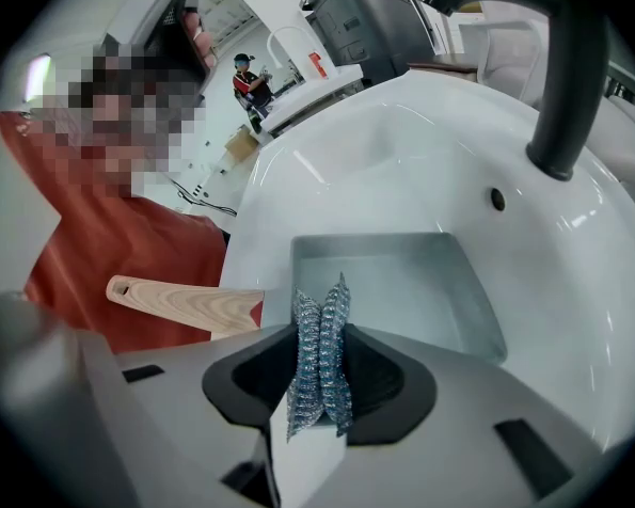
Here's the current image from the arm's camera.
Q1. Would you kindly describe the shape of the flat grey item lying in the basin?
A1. It is roughly square with rounded corners.

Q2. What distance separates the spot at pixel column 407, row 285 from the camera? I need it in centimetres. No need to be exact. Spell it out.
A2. Seventeen centimetres.

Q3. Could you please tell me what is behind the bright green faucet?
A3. The faucet is black, not green.

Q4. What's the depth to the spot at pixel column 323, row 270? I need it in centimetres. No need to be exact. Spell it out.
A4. Eighteen centimetres.

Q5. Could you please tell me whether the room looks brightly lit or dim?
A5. The room looks brightly lit.

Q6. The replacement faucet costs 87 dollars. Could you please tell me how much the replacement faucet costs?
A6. 87 dollars

